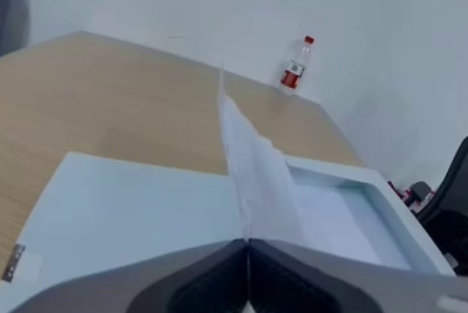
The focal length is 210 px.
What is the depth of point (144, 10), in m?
0.639
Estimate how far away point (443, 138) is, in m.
1.072
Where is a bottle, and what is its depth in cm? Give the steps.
Position in the image: (296, 68)
Endpoints: (286, 89), (310, 37)
Span in the image = √((310 − 286)² + (89 − 37)²) = 57 px
Real span ≈ 21.2 cm
Distance from the camera = focal length × real span / span in the image = 210 × 21.2 / 57 = 78.1 cm
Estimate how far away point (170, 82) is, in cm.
52.6
